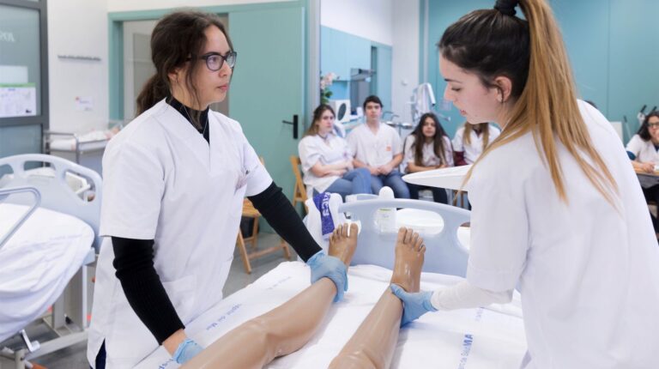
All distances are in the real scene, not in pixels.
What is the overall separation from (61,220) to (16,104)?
2271 millimetres

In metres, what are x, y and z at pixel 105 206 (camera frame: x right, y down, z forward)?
(-0.47, 0.05, 1.23)

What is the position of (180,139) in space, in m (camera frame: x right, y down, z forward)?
(-0.34, -0.10, 1.35)

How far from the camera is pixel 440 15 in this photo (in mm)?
6660

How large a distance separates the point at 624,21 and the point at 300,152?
3779mm

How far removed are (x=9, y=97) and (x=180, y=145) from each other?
10.8 ft

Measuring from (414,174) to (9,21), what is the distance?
3.65 m

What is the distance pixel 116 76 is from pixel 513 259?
4921 mm

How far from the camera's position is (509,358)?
54.7 inches

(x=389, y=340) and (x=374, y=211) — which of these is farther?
(x=374, y=211)

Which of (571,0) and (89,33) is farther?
(571,0)

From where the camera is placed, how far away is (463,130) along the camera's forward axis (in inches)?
193

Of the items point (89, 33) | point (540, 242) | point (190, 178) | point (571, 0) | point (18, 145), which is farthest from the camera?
point (571, 0)

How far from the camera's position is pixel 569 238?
866mm

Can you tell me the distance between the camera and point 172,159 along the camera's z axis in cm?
131

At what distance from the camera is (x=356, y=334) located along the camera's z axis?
137cm

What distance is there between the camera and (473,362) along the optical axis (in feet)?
4.52

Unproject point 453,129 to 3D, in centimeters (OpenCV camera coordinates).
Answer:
(143, -64, 673)

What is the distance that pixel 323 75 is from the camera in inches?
193

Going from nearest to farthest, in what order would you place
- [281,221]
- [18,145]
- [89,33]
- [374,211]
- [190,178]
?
[190,178]
[281,221]
[374,211]
[18,145]
[89,33]

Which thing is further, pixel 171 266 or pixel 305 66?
pixel 305 66

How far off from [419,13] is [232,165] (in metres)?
5.88

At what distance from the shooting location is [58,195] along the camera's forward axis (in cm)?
244
